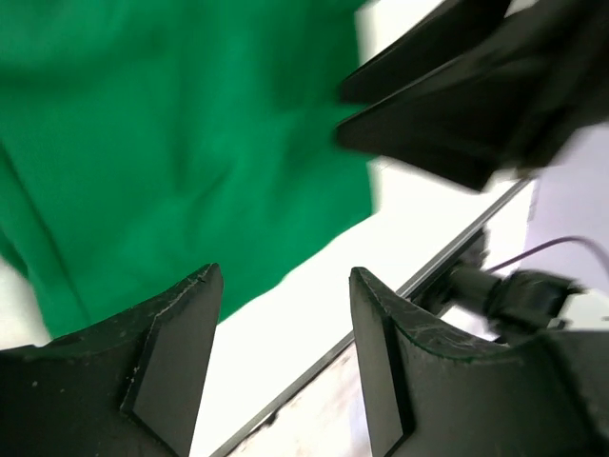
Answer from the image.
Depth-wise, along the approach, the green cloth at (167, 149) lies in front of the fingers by 7 centimeters.
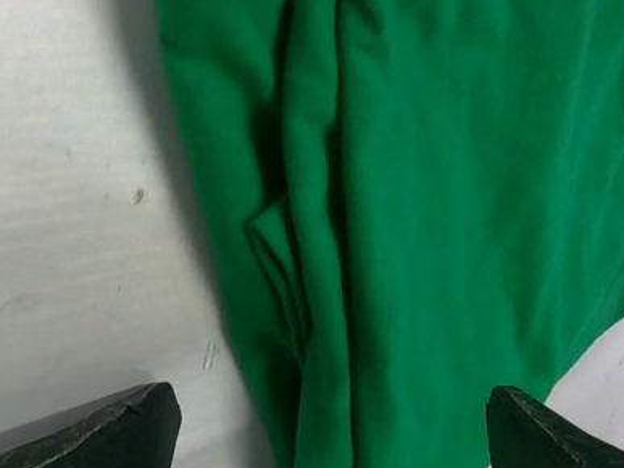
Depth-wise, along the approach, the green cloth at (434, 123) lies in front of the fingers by 6 centimeters.
